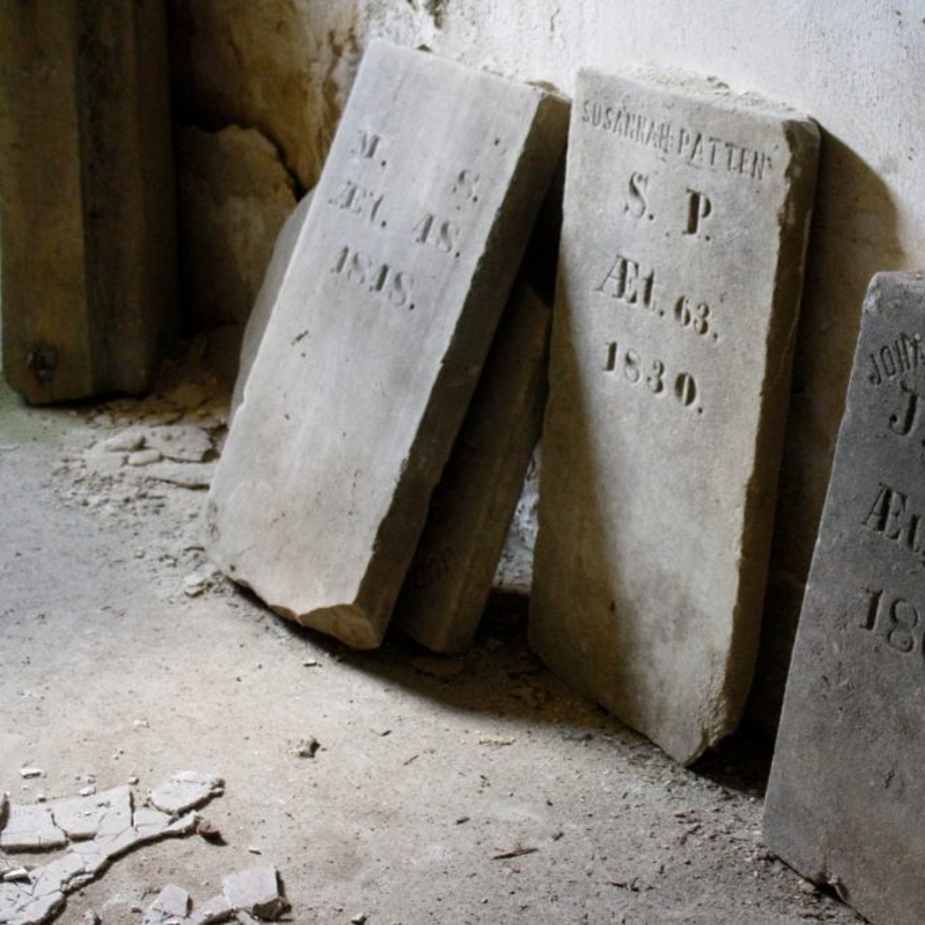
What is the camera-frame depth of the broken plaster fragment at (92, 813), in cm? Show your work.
Edge pixels: (53, 821), (133, 802)
Real size across the view ≈ 15.1 cm
Size in pixels = √((133 - 53)² + (821 - 802)²) = 82 px
Focal length ≈ 1580 px
Depth = focal length × real size / size in pixels = 1580 × 15.1 / 82 = 291.0 cm
